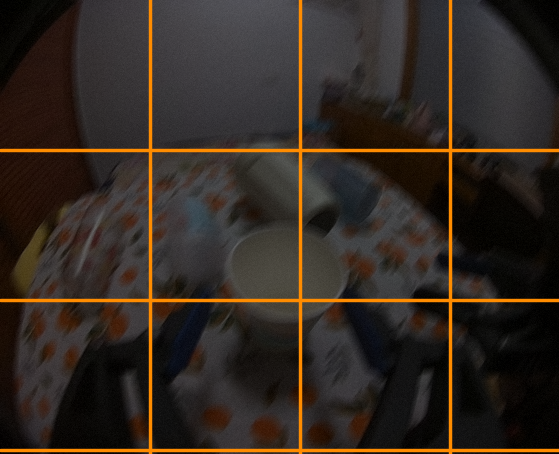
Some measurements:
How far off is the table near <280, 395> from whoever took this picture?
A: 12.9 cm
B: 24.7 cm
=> A
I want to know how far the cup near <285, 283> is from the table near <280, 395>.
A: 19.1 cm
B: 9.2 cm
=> B
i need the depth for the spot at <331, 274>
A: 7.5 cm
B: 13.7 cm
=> B
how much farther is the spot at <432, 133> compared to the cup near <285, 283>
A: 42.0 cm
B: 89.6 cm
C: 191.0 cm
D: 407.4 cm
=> B
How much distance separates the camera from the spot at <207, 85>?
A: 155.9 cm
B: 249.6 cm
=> A
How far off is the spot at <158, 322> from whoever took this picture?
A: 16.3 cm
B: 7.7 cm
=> A
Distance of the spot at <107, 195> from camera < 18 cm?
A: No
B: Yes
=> A
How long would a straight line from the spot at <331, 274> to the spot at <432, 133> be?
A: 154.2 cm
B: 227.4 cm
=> A
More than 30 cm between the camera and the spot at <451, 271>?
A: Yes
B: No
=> B
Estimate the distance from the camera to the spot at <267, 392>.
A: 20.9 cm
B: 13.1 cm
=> B
